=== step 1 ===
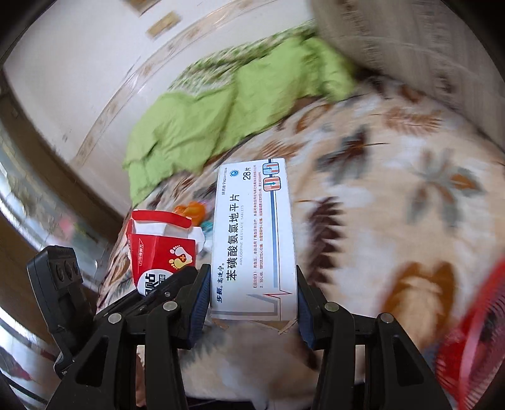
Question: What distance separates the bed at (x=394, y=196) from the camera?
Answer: 0.21 m

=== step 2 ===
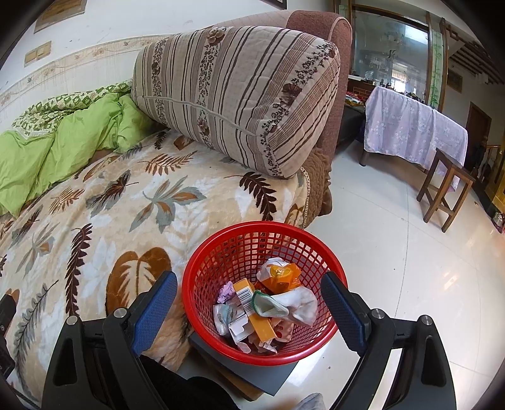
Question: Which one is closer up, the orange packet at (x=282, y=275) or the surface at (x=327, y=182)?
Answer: The orange packet at (x=282, y=275)

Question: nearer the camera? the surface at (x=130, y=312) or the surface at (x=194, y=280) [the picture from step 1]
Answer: The surface at (x=130, y=312)

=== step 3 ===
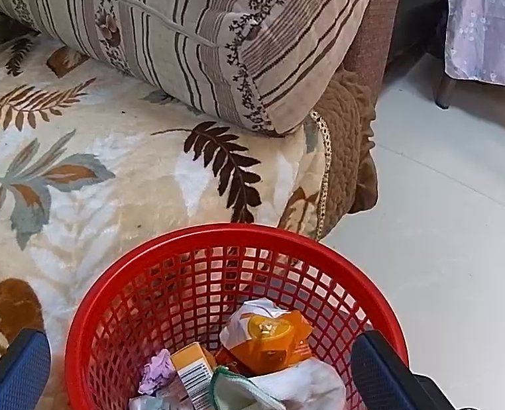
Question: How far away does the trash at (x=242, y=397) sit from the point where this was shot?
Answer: 0.24 m

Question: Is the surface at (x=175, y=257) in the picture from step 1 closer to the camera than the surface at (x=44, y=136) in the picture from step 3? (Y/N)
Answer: Y

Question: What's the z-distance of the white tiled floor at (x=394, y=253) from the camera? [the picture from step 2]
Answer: 0.77 m

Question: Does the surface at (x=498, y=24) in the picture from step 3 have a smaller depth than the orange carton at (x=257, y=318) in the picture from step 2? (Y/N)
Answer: N

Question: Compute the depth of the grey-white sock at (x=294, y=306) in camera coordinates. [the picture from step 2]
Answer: 0.24 m

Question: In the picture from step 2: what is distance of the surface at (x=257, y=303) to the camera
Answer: 0.25 m

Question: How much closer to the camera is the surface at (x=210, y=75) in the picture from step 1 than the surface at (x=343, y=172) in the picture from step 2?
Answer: 0.76 m

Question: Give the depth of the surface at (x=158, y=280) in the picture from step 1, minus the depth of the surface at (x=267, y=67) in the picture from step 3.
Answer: -0.18 m

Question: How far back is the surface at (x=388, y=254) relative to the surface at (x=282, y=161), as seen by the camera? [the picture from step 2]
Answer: 0.42 m

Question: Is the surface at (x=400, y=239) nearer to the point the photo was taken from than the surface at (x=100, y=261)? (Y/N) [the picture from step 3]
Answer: N

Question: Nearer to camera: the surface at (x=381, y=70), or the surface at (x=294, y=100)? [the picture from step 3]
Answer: The surface at (x=294, y=100)

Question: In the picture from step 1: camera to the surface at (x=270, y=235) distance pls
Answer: 0.11 m

